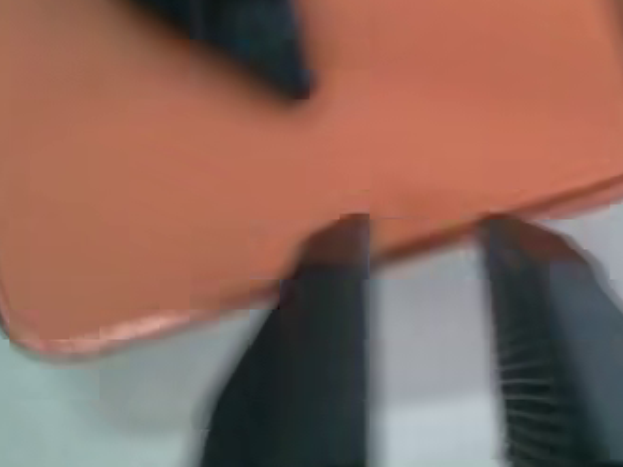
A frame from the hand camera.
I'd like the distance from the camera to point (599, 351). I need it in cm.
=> 6.5 centimeters
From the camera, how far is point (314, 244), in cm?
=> 8.8 centimeters
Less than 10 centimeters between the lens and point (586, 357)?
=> Yes
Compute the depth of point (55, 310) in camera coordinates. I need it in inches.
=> 4.9 inches
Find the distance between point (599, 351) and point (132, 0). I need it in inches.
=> 3.8 inches
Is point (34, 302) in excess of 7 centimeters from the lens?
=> Yes
